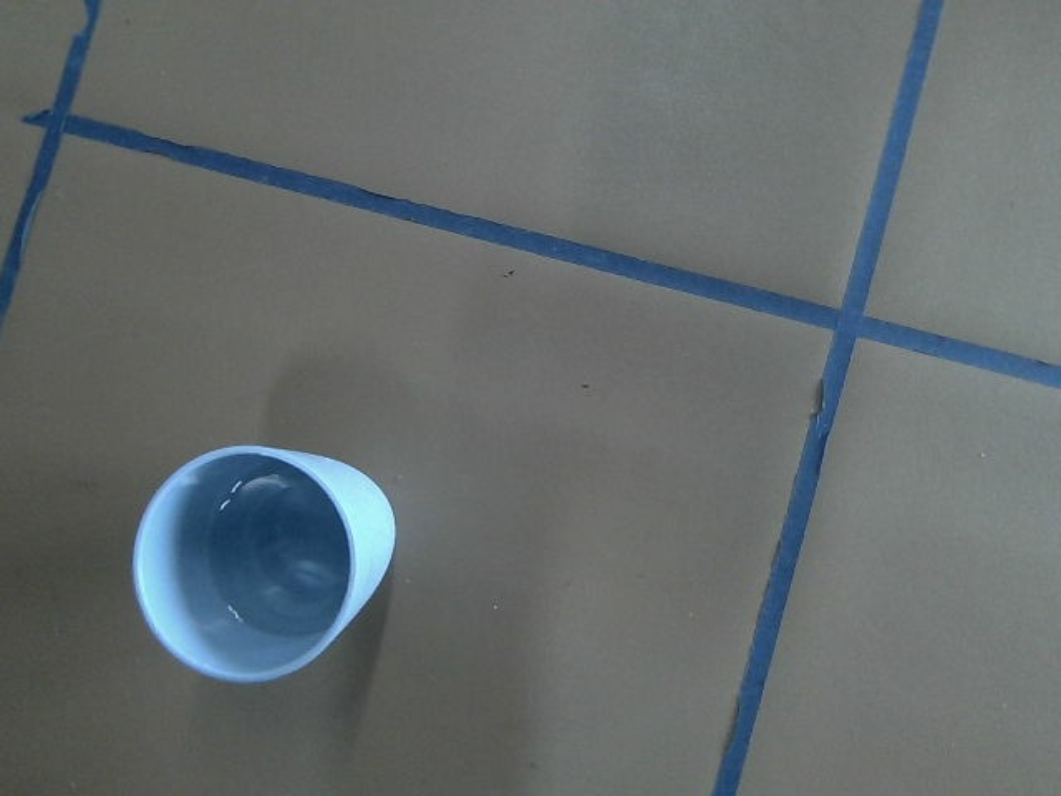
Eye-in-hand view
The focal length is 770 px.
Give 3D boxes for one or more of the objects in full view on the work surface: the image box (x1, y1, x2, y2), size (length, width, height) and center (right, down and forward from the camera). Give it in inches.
1. white cup: [133, 446, 395, 682]; [3.1, 3.0, 4.1]; [-3.7, 2.3, 12.3] in

